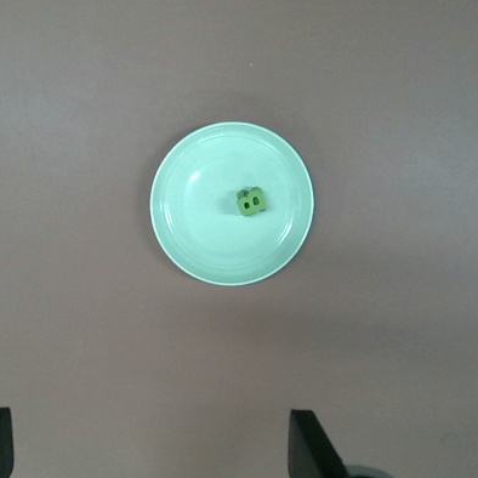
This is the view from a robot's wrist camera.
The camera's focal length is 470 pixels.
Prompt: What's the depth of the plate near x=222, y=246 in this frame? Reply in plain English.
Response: The plate near x=222, y=246 lies at roughly 609 mm from the camera.

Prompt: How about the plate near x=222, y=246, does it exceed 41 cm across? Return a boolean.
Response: False

